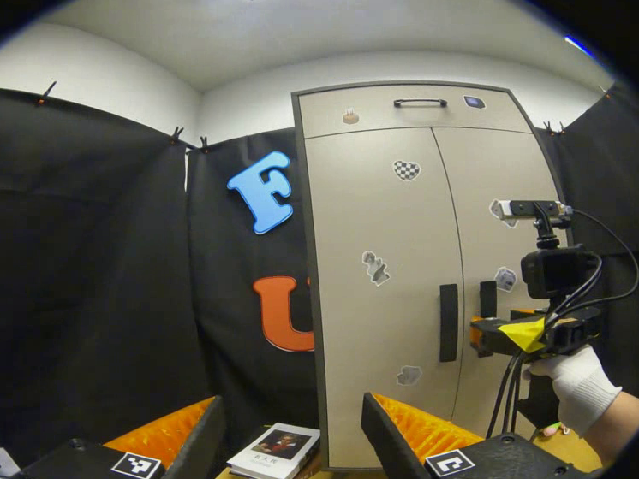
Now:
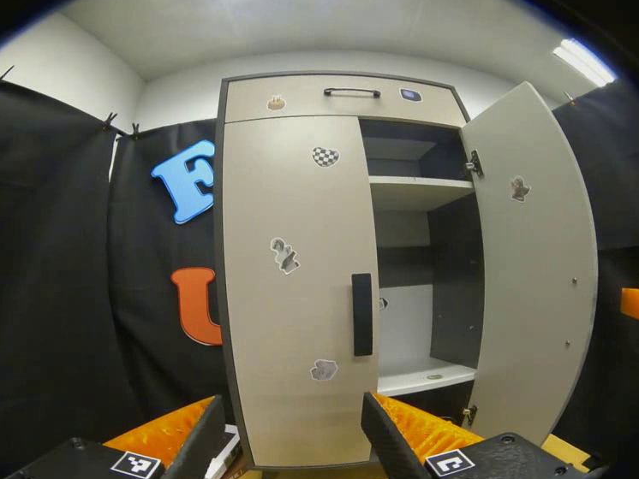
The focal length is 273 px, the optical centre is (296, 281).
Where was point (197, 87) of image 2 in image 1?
[256, 98]
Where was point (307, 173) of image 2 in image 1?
[391, 186]
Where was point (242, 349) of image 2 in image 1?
[333, 356]
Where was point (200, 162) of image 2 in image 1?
[274, 174]
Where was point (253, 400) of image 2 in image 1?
[337, 404]
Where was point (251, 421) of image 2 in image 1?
[333, 424]
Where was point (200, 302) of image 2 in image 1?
[283, 310]
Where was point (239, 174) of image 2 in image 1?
[325, 190]
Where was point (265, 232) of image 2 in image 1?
[355, 245]
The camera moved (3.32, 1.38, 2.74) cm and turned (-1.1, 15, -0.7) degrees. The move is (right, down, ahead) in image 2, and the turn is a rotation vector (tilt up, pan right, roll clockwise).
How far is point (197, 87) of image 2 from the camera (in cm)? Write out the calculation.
Match in image 1: (256, 98)
Lens distortion: too large to triangulate
Depth ≈ 119.6 cm
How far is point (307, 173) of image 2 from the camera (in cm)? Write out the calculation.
Match in image 1: (391, 186)
Lens distortion: too large to triangulate
Depth ≈ 43.4 cm
